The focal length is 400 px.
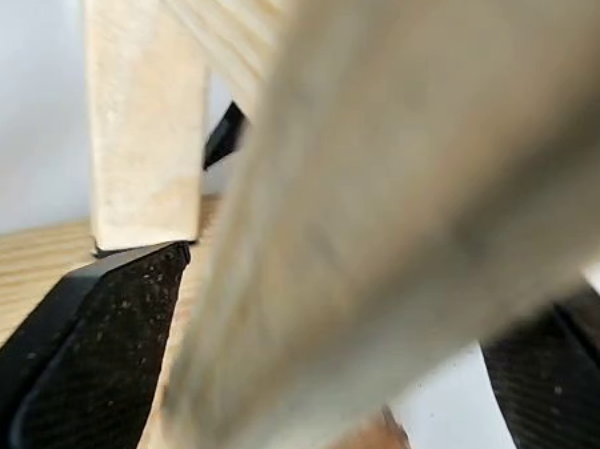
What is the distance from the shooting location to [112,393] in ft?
0.22

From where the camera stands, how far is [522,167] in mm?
53

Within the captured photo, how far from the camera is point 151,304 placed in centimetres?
8.1

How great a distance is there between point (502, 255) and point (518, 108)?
2.3cm

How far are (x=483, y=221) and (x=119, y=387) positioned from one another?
2.56 inches

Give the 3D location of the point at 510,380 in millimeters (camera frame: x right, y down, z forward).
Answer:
(38, 28, 73)

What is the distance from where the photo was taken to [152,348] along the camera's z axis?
81 millimetres

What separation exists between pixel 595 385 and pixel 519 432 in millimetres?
23

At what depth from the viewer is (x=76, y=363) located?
5.9 cm

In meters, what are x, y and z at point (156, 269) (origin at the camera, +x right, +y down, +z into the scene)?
(-0.029, 0.009, 0.083)

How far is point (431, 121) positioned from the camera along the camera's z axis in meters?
0.06

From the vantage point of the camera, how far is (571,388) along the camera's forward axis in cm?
5.9

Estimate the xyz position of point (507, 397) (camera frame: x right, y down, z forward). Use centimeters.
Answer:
(3.9, 3.2, 7.5)

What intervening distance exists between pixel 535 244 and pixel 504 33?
3.1cm

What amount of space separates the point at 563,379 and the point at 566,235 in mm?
22

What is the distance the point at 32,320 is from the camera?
0.06 meters

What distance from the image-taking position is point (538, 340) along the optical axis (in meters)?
0.07

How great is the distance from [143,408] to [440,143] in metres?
0.07
